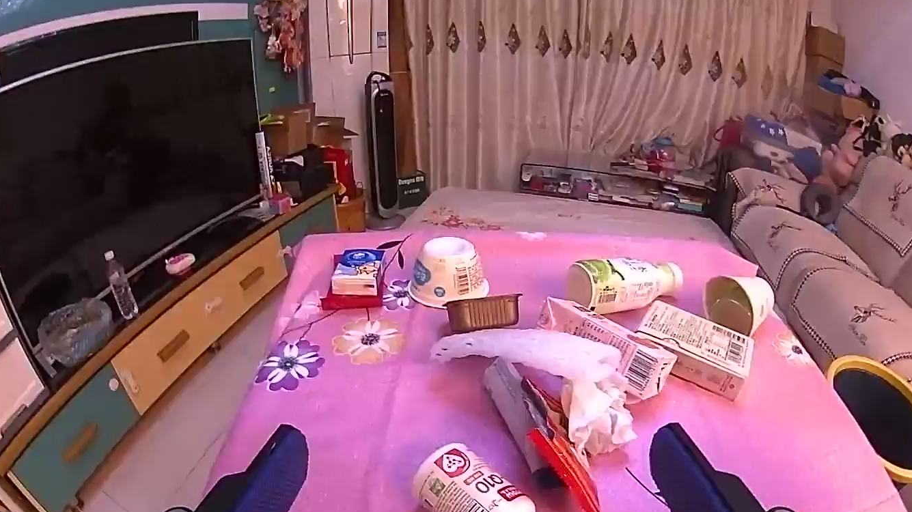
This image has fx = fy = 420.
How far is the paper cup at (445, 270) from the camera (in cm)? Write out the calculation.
Actual size ≈ 8.3 cm
Edges: (410, 279), (480, 262)
Size in pixels = √((480 - 410)² + (279 - 262)²) = 72 px
Depth = focal length · actual size / size in pixels = 420 · 8.3 / 72 = 48.4 cm
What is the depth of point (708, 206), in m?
2.272
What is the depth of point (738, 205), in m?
1.836
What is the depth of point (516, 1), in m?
2.202
